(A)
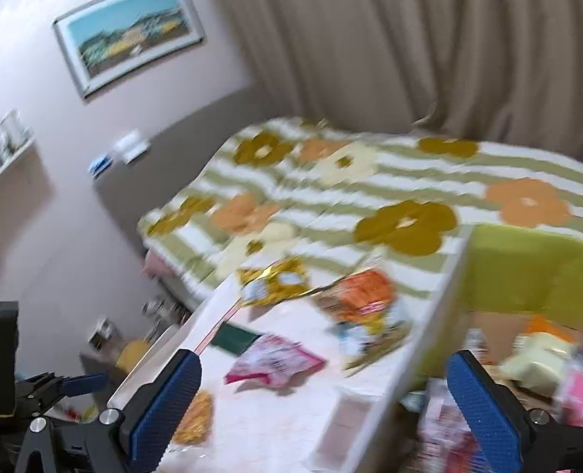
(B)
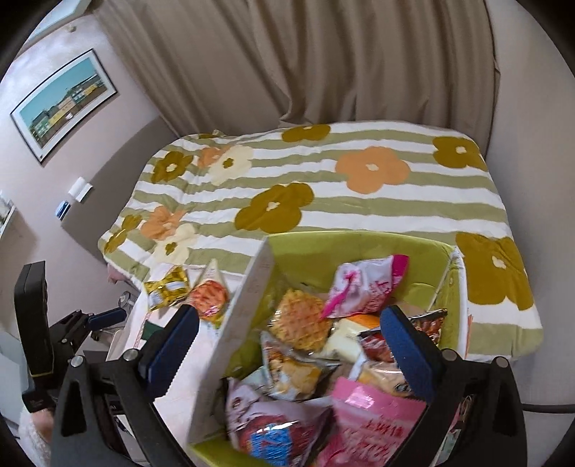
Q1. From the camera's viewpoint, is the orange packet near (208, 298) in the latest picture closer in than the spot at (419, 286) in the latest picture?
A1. no

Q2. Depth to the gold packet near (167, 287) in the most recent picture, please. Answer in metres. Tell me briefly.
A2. 0.43 m from the camera.

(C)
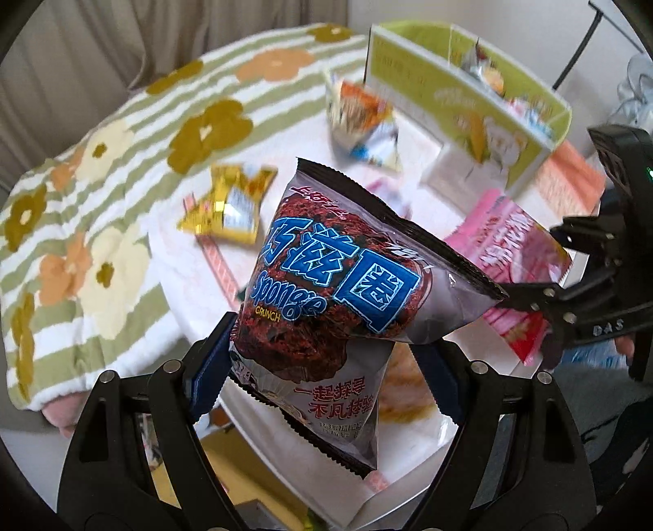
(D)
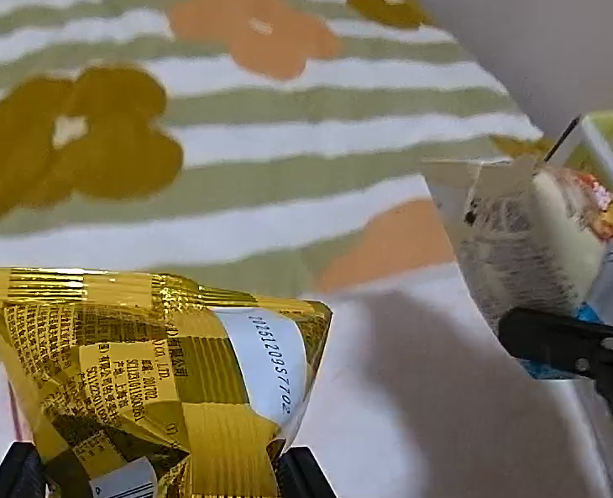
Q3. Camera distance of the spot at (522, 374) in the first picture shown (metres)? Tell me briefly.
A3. Roughly 0.21 m from the viewpoint.

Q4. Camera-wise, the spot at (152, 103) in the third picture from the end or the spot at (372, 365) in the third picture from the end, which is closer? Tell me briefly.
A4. That would be the spot at (372, 365) in the third picture from the end.

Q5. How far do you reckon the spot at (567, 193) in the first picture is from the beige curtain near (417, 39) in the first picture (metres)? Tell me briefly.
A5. approx 0.79 m

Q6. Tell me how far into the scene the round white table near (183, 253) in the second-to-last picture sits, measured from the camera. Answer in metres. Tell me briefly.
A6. 0.26 m from the camera.

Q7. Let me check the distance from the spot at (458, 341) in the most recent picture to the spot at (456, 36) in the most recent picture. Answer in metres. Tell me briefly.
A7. I get 1.18 m.

